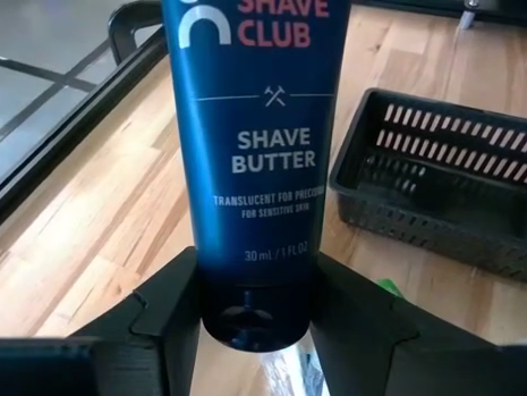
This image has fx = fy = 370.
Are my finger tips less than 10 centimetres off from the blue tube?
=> yep
